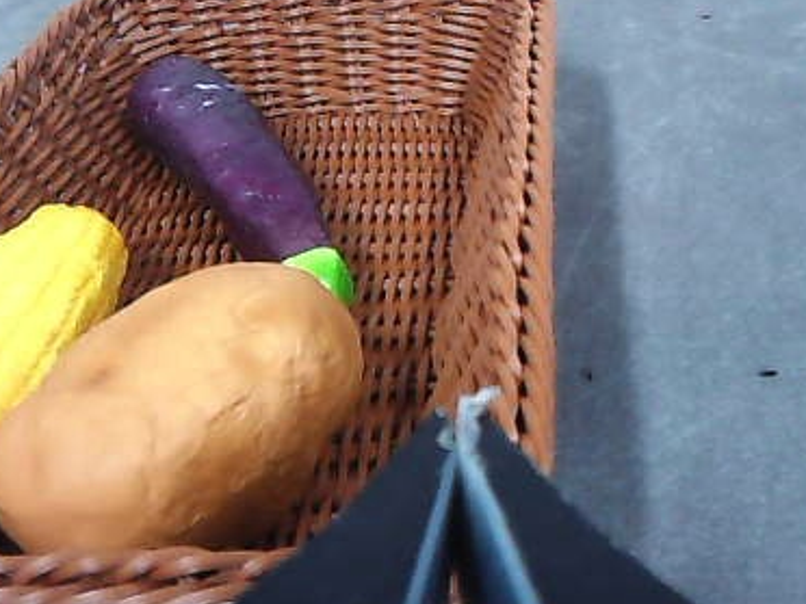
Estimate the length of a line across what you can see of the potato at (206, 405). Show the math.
Physical size: about 7.6 cm
Endpoints: (14, 410), (356, 402)
Size in the image = sqrt((356 - 14)^2 + (410 - 402)^2) = 342 px
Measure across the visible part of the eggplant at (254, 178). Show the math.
Physical size: about 2.9 cm
Endpoints: (217, 211), (284, 152)
Size in the image = sqrt((284 - 217)^2 + (211 - 152)^2) = 89 px
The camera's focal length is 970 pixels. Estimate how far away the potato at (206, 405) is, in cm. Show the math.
Depth = focal length * physical size / size in the image = 970 * 7.6 / 342 = 21.6 cm
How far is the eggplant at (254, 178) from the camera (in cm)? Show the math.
Depth = focal length * physical size / size in the image = 970 * 2.9 / 89 = 31.6 cm
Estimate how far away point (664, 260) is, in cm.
33.2
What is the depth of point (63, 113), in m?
0.355
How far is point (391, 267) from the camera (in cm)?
32.4
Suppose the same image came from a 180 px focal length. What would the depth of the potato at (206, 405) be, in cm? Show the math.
Depth = focal length * physical size / size in the image = 180 * 7.6 / 342 = 4.0 cm
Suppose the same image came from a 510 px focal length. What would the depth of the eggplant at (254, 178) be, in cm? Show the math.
Depth = focal length * physical size / size in the image = 510 * 2.9 / 89 = 16.6 cm
